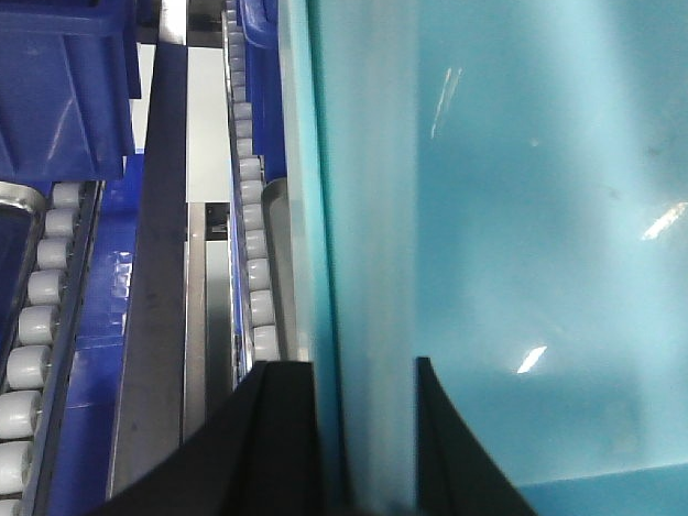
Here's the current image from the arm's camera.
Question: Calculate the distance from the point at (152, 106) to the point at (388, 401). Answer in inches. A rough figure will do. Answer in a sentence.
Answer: The distance separating the point at (152, 106) and the point at (388, 401) is roughly 20 inches.

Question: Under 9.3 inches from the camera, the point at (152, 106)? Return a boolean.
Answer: False

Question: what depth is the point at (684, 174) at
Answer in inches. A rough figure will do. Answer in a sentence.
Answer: Looking through the camera, the point at (684, 174) is about 9 inches away.

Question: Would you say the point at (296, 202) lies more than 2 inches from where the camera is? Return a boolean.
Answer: True

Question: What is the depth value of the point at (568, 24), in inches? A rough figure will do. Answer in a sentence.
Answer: The camera is separated from the point at (568, 24) by 9 inches.

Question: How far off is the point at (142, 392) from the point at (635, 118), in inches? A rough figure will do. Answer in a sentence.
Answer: The vector from the point at (635, 118) to the point at (142, 392) has a length of 12 inches.

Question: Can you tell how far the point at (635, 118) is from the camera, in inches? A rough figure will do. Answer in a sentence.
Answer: The point at (635, 118) appears at a camera distance of 9 inches.

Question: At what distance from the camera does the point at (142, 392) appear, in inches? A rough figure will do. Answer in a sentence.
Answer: The depth at the point at (142, 392) is 14 inches.

